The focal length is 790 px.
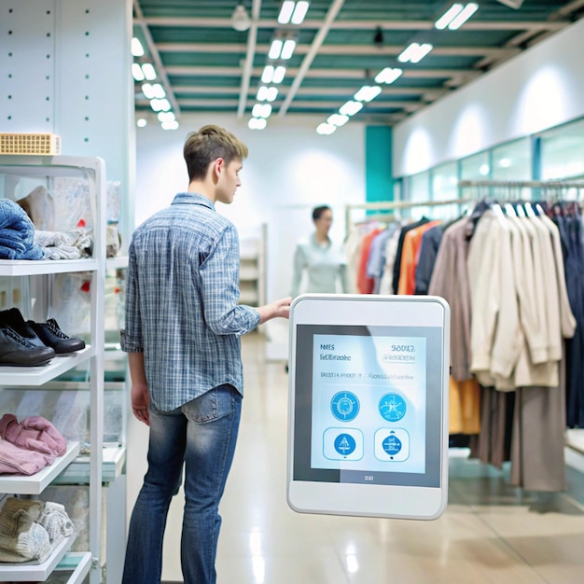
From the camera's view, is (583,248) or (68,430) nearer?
(68,430)

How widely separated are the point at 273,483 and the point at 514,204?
84.7 inches

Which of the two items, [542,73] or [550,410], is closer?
[550,410]

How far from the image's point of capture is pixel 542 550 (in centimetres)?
366

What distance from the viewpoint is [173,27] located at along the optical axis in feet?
26.3

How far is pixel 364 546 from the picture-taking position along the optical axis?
371 cm

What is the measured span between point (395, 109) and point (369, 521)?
10092 millimetres

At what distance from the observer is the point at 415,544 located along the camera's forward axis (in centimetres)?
373

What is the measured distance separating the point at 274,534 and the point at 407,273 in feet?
8.21

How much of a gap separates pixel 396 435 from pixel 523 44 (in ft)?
26.6

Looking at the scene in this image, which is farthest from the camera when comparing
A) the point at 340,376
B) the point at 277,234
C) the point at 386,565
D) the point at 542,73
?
the point at 277,234

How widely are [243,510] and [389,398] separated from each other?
9.05ft

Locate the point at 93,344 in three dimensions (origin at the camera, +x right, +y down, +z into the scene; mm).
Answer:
(-598, 159, 2391)

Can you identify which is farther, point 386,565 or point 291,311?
point 386,565

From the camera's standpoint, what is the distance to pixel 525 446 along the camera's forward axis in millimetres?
4215

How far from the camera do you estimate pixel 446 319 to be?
169 centimetres

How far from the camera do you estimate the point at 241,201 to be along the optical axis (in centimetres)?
1334

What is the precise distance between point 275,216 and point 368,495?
8.59 metres

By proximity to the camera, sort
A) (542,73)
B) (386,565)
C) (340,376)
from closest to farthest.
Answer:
(340,376)
(386,565)
(542,73)

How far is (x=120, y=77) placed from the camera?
9.44 ft

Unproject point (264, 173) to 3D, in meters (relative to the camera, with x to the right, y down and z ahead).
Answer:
(-0.47, -2.02, 13.42)

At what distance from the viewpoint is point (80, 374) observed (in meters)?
2.92

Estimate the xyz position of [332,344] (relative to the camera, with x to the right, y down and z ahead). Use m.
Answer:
(0.09, 0.11, 1.70)
